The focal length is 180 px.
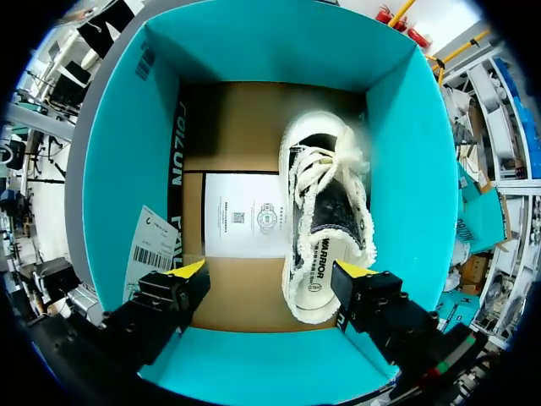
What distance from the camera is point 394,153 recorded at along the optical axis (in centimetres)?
16.0

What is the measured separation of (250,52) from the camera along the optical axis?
152 mm

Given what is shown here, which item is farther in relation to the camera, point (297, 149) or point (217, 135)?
point (217, 135)

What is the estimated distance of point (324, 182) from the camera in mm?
144

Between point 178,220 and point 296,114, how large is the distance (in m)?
0.21

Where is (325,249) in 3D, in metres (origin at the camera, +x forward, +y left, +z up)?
(0.200, -0.065, -0.058)

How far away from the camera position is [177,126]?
0.19 m

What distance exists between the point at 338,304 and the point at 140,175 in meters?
0.26

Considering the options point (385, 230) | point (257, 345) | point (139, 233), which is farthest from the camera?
point (257, 345)

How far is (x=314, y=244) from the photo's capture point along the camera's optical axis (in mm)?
124

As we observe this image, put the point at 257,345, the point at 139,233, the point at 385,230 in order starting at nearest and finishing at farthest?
1. the point at 139,233
2. the point at 385,230
3. the point at 257,345

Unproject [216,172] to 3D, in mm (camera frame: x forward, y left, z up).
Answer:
(228, 73, 38)

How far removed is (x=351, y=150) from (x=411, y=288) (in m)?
0.15

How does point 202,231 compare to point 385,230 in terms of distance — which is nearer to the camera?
point 385,230

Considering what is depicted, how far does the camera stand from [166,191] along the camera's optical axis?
182mm

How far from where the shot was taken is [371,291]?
0.07m

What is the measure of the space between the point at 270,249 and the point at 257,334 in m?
0.15

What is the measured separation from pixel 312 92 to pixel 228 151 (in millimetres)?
151

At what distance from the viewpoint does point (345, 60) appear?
15.0 cm

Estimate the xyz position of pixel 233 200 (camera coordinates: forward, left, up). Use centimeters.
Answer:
(23.0, 5.0, 0.1)

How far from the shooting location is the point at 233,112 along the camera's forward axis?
0.737 ft

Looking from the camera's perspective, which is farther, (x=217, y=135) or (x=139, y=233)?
(x=217, y=135)

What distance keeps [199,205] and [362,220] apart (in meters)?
0.20
